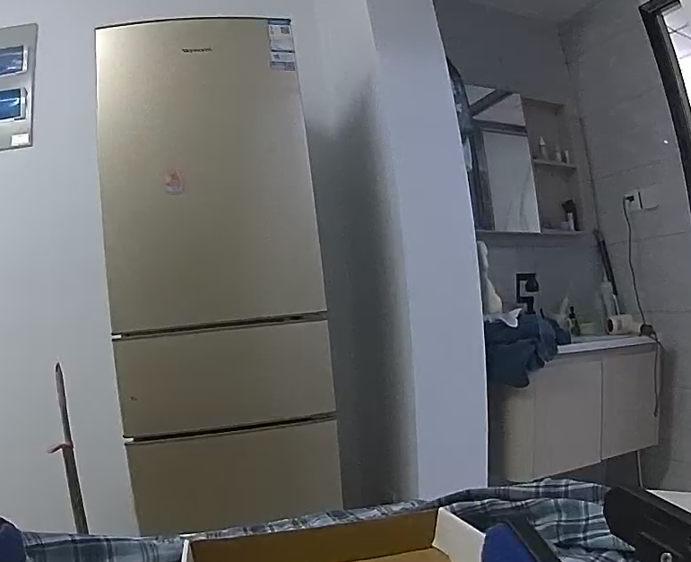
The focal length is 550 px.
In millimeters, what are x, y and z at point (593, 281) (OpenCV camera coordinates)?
(1101, -27, 2266)

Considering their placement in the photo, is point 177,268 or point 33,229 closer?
point 177,268

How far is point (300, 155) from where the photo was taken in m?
1.39

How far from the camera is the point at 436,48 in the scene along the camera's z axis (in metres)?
1.64

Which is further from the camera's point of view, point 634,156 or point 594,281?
point 594,281

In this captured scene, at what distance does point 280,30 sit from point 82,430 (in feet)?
4.47

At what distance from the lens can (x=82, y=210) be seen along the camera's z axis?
1.66 m

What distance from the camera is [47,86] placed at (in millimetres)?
1653

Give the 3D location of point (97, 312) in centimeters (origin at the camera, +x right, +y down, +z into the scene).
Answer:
(-79.2, 8.8, 164.1)

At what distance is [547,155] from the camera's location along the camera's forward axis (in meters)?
2.24

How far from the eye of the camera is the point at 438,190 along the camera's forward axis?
1582 mm

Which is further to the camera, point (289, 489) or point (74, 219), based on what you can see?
point (74, 219)

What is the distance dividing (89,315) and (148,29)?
91.8cm

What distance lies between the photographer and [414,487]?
151.0 cm

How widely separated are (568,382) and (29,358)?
1745 mm

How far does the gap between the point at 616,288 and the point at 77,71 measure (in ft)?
7.60

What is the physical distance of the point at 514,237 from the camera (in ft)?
7.00

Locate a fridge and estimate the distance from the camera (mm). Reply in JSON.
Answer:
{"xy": [215, 274], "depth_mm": 1285}
